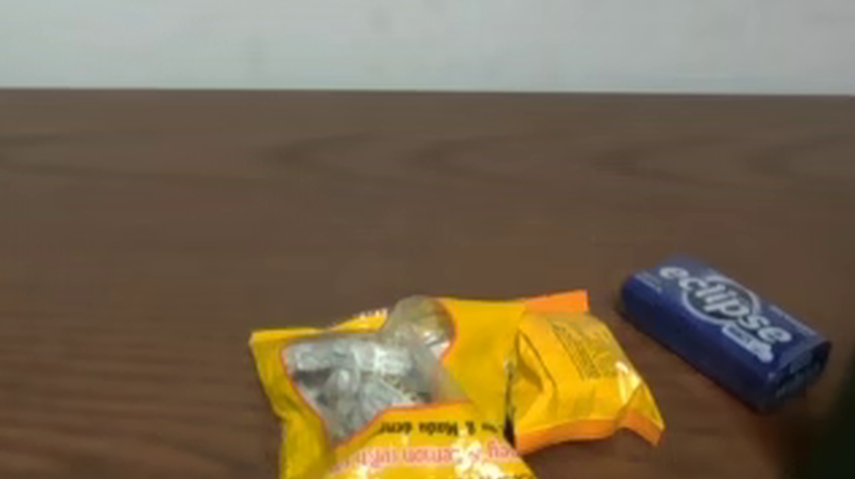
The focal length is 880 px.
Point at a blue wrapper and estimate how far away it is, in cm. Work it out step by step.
Location: (699, 312)
Edge pixels: (638, 272), (805, 383)
Span in the image = √((805 − 638)² + (383 − 272)²) = 201 px
Actual span ≈ 7.7 cm
Depth = focal length × actual span ÷ span in the image = 880 × 7.7 ÷ 201 = 33.7 cm
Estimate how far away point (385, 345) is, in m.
0.310
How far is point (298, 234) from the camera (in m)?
0.456
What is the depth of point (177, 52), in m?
0.608
